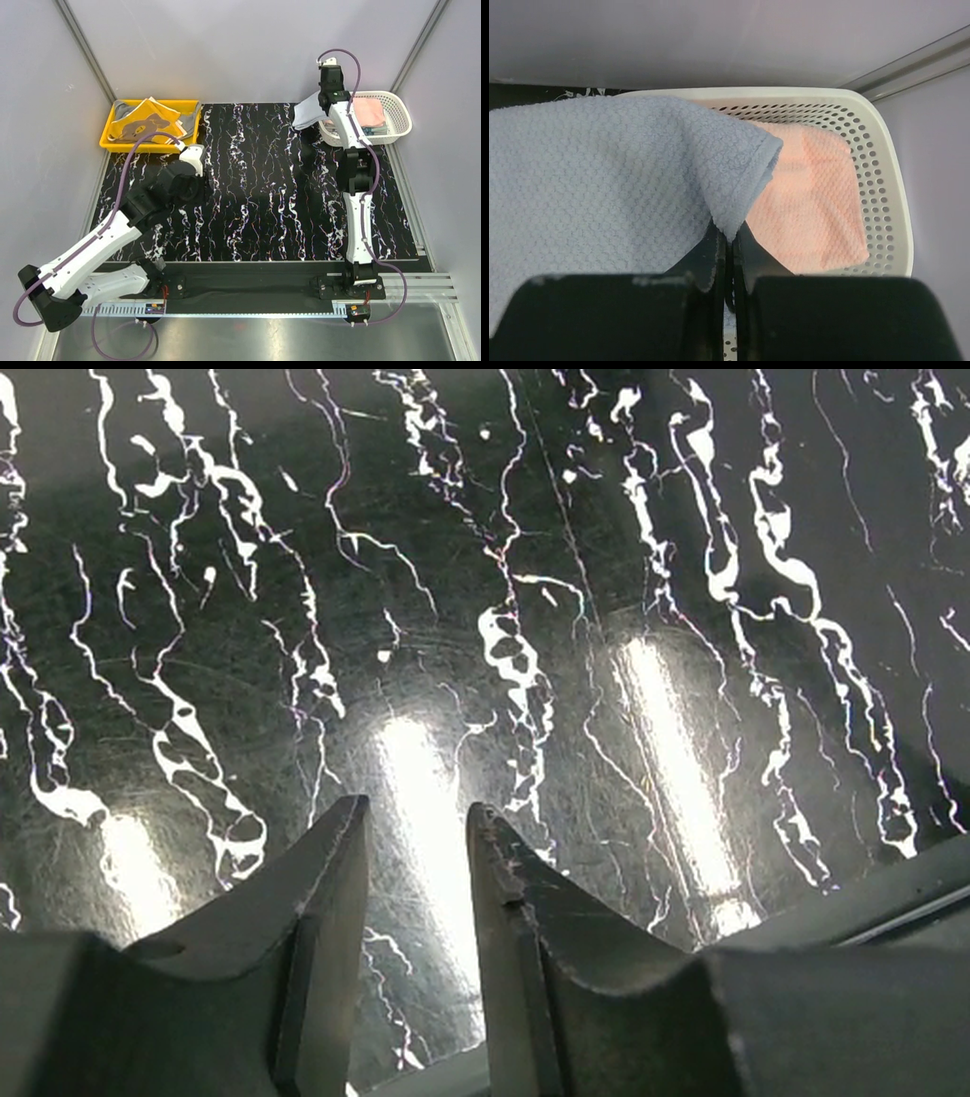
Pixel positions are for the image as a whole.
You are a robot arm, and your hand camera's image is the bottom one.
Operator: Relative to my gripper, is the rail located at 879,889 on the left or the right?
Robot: It's right for the rail located at 879,889.
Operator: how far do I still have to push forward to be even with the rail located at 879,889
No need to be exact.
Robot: That'd be 11 cm.
